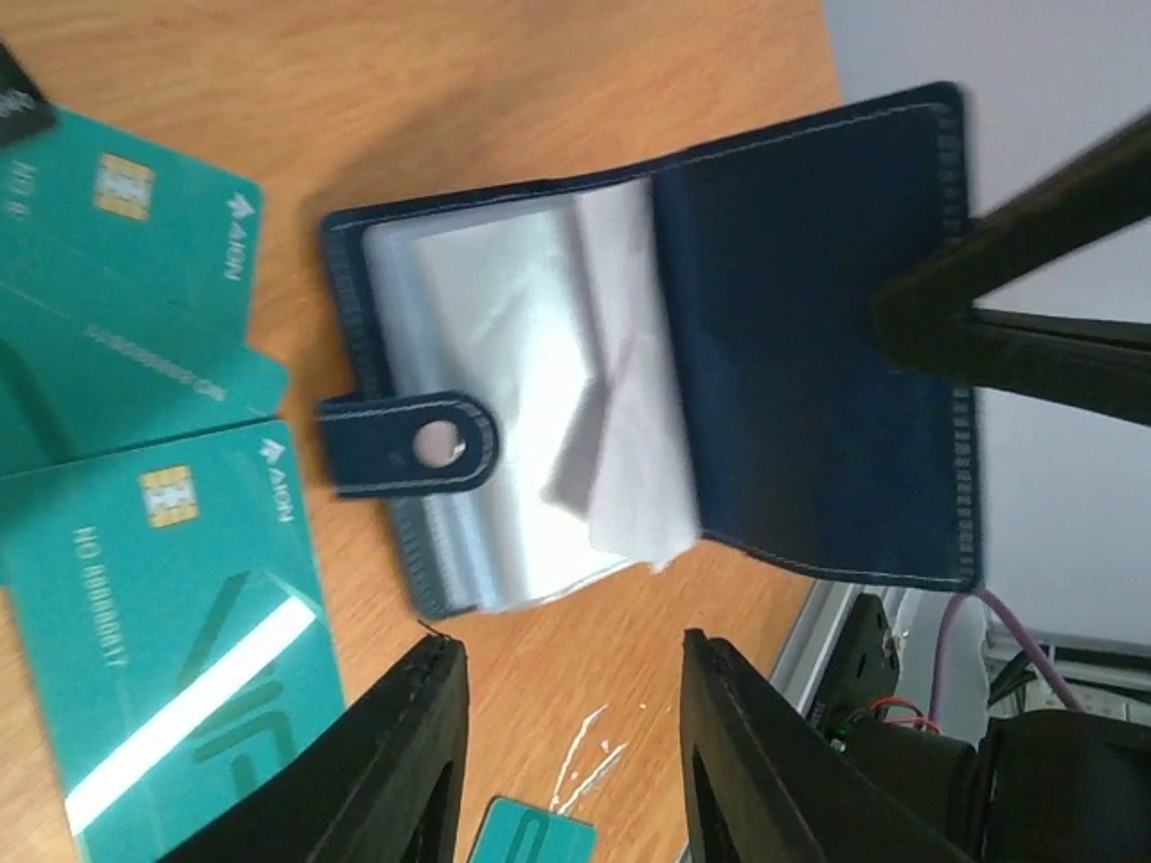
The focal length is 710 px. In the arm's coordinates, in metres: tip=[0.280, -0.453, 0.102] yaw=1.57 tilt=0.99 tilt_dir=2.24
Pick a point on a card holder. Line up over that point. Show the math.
Card holder: pixel (833, 459)
Where the gripper would land: (270, 603)
Gap right in the image ≈ 0.078 m
Gap up in the image ≈ 0.032 m
Image right, in the arm's axes = (cos(yaw), sin(yaw)) = (cos(1.57), sin(1.57)) = (0.001, 1.000)
Image up, in the arm's axes = (-sin(yaw), cos(yaw)) = (-1.000, 0.001)
Move = gap right × image right + gap up × image up = 0.078 × (0.001, 1.000) + 0.032 × (-1.000, 0.001) = (-0.032, 0.078) m
Target = tip + move = (0.280, -0.453) + (-0.032, 0.078) = (0.248, -0.375) m
Length of the move = √((-0.032)² + 0.078²) = 0.084 m
Lined up before moving (within 0.02 m)? 0.084 ≥ 0.02, so no
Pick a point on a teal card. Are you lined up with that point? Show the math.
Teal card: pixel (157, 216)
Where the gripper would land: (270, 603)
Gap right in the image ≈ -0.028 m
Gap up in the image ≈ 0.078 m
Image right, in the arm's axes = (cos(yaw), sin(yaw)) = (cos(1.57), sin(1.57)) = (0.001, 1.000)
Image up, in the arm's axes = (-sin(yaw), cos(yaw)) = (-1.000, 0.001)
Move = gap right × image right + gap up × image up = -0.028 × (0.001, 1.000) + 0.078 × (-1.000, 0.001) = (-0.078, -0.028) m
Target = tip + move = (0.280, -0.453) + (-0.078, -0.028) = (0.202, -0.481) m
Length of the move = √((-0.078)² + (-0.028)²) = 0.083 m
Lined up (within 0.02 m)? 0.083 ≥ 0.02, so no
